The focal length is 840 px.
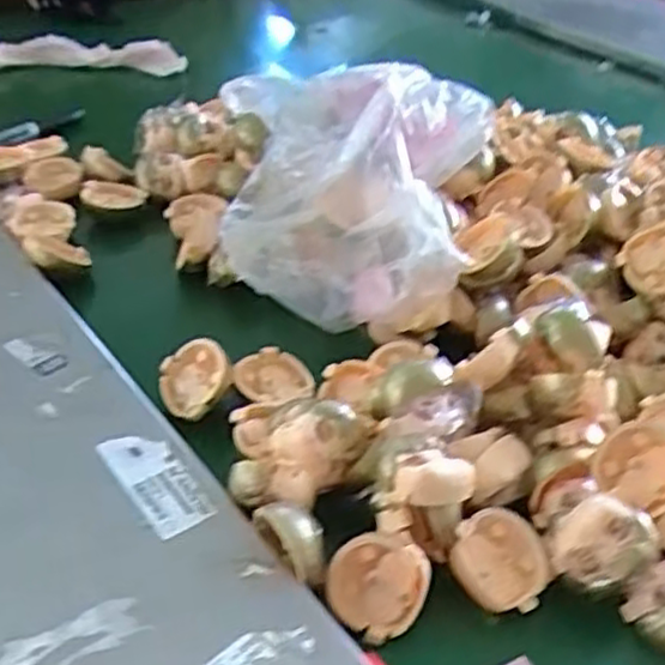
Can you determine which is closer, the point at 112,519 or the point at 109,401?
the point at 112,519

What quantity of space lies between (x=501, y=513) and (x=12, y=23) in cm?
96.1

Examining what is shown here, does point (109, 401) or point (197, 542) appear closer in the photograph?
point (197, 542)

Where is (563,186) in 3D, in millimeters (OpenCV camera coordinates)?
(180, -114, 641)

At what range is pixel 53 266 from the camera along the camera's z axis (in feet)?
2.022

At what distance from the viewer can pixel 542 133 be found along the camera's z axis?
0.753 m

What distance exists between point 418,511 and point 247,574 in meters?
0.090

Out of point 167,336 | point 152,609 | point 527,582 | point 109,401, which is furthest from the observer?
point 167,336

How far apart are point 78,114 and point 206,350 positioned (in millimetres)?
459

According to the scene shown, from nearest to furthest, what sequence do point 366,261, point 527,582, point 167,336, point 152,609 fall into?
point 152,609 < point 527,582 < point 366,261 < point 167,336

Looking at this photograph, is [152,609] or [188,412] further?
[188,412]

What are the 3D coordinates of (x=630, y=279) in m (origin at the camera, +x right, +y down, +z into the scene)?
(0.205, -0.036, 0.568)

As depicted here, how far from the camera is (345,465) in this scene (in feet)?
1.519

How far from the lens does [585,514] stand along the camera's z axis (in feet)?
1.368

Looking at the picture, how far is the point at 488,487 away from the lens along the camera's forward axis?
43.6 centimetres

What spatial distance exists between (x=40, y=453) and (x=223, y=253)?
0.650 ft

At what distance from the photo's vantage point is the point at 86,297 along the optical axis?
2.077 ft

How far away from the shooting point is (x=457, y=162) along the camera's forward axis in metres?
0.595

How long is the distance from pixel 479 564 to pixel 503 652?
42 mm

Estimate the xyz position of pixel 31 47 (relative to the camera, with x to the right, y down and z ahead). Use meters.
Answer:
(-0.326, -0.310, 0.907)

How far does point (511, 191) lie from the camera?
0.627m

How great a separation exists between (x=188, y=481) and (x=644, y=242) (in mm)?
345

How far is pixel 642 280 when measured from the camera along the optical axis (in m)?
0.565
